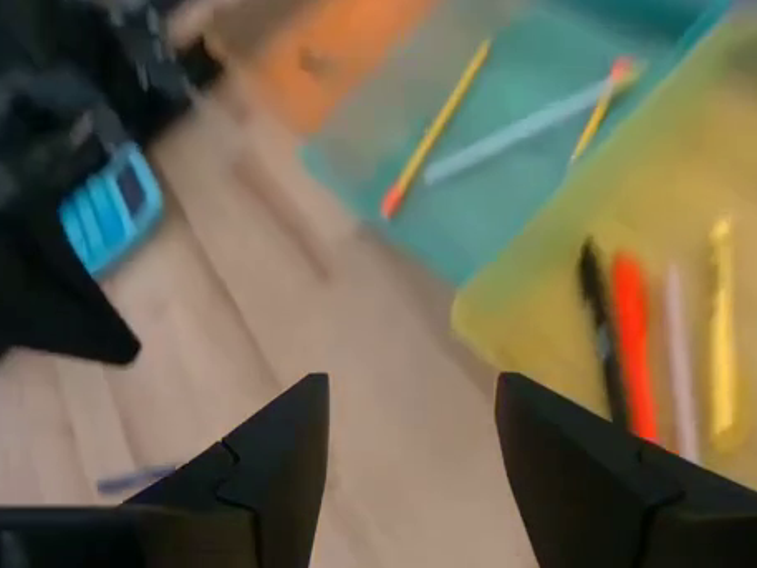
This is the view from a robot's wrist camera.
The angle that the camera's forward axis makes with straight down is 36°.
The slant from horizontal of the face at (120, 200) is 2°.
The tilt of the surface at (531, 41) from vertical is 89°.
